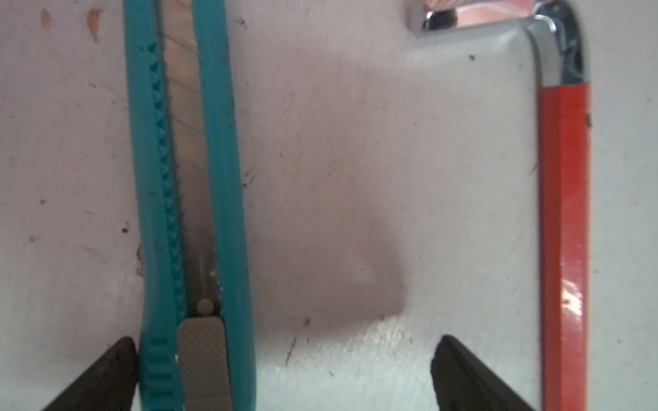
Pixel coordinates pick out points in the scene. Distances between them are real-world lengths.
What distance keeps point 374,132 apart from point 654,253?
0.113 m

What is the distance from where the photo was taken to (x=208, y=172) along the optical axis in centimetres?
8.5

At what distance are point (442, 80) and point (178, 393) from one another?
11.7 centimetres

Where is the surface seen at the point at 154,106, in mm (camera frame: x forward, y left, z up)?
(75, 45, 24)

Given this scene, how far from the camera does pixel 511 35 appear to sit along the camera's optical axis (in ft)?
0.344

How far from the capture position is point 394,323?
11.9 cm

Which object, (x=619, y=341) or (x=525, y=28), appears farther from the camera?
(x=619, y=341)

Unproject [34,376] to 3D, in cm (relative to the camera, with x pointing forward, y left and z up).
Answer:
(9.4, 9.3, -5.1)

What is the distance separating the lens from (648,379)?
0.149 metres

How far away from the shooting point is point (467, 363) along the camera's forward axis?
0.090 meters

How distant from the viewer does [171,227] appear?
8.4 cm

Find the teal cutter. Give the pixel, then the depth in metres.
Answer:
(188,142), 0.083 metres

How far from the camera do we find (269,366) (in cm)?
11.2

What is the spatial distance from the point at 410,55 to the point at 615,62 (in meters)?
0.069

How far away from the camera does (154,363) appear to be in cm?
8.9

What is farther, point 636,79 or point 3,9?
point 636,79
